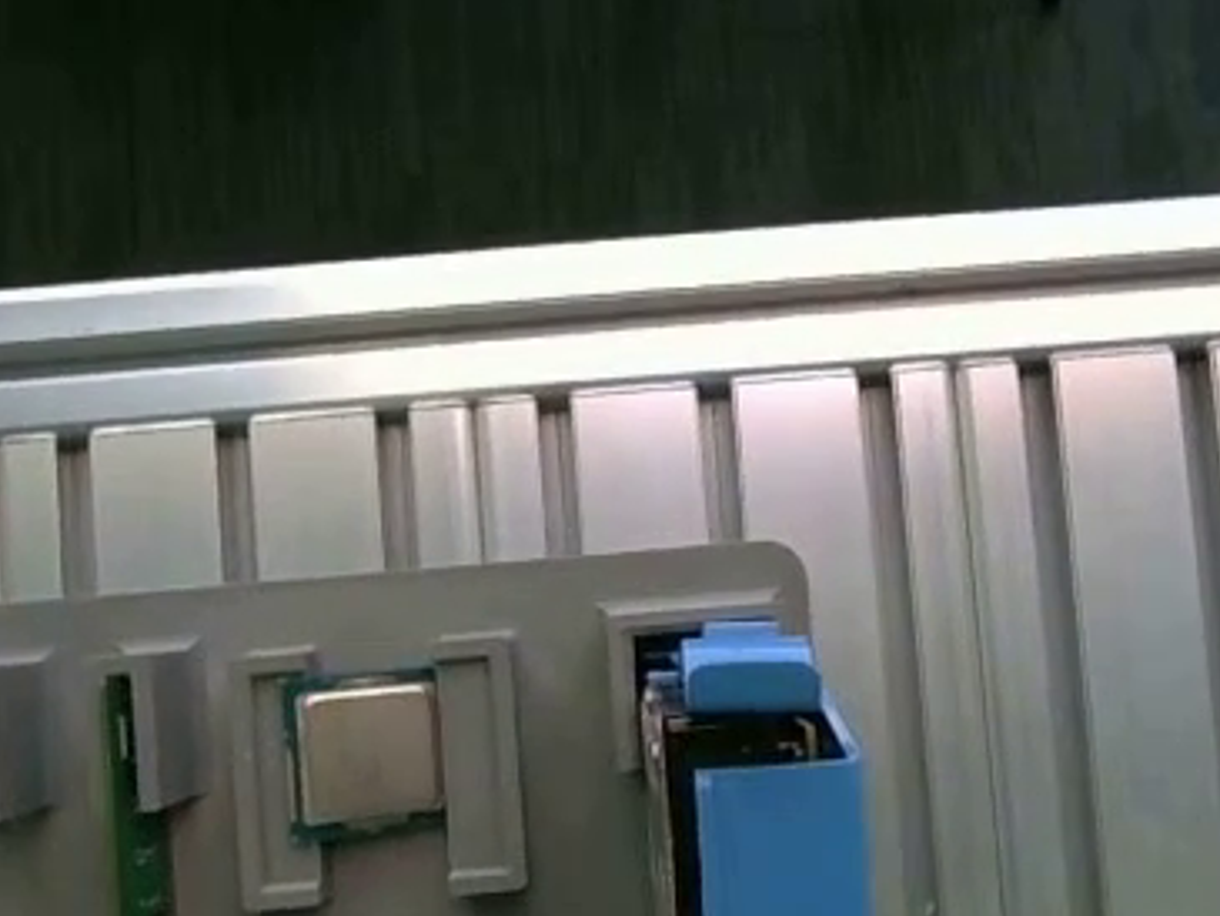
Operator: Pick the farther one: the disk or the green memory stick. Answer in a sentence.
Robot: Out of the disk and the green memory stick, the one further from the camera is the green memory stick.
Operator: Compute the norm of the vector from the processor chip at x=366, y=753 to the disk at x=770, y=854. Answer in a sentence.
Robot: Measured point to point, the processor chip and the disk are 16.1 cm apart.
Operator: Let me know the depth of the processor chip. Answer in a sentence.
Robot: Along the camera's viewing axis, the processor chip is 29.8 cm out.
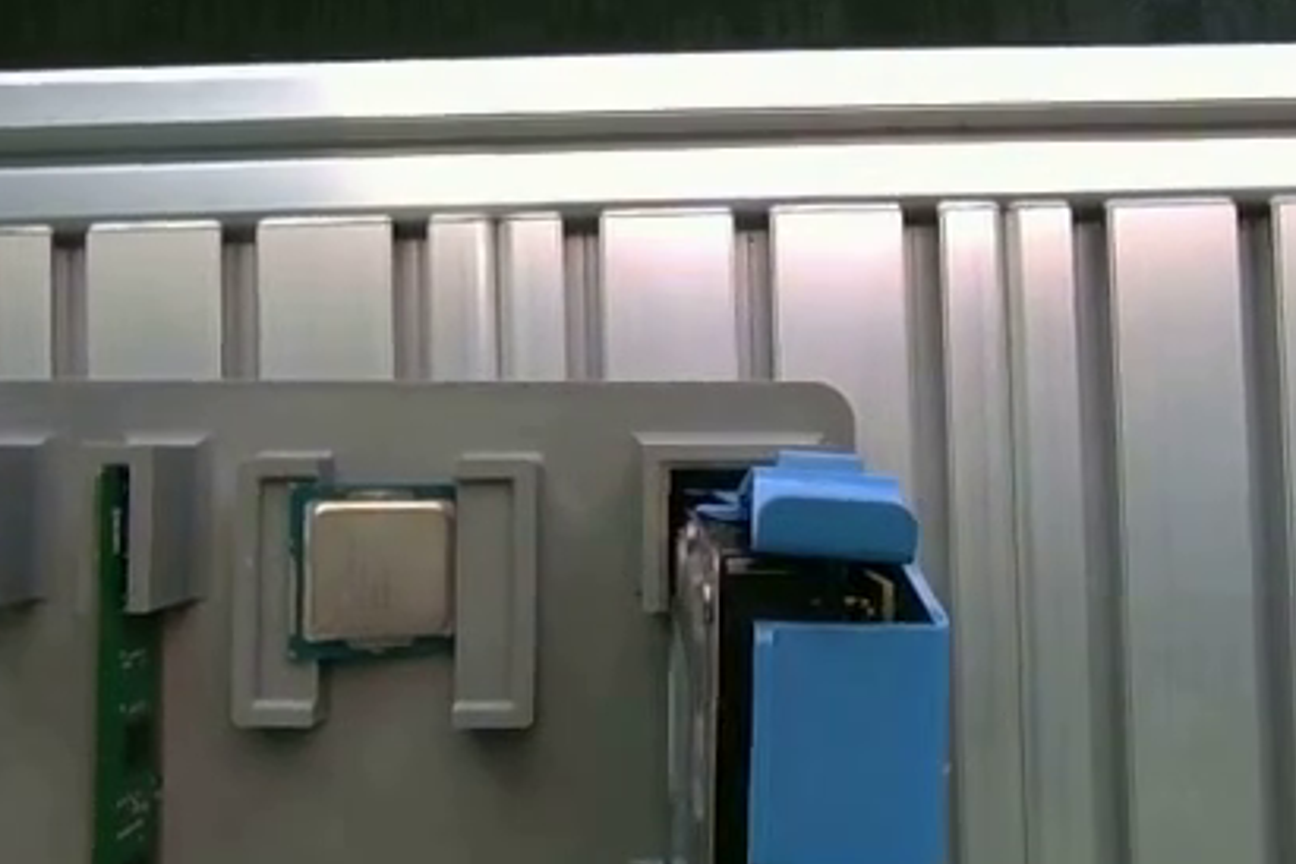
Operator: Compute the norm of the vector from the long thin green memory stick at x=118, y=777 to the small square silver chip at x=376, y=572. Answer in a sentence.
Robot: Measured point to point, the long thin green memory stick and the small square silver chip are 6.5 cm apart.
Operator: Let me know the depth of the small square silver chip. Answer in a sentence.
Robot: Along the camera's viewing axis, the small square silver chip is 26.6 cm out.
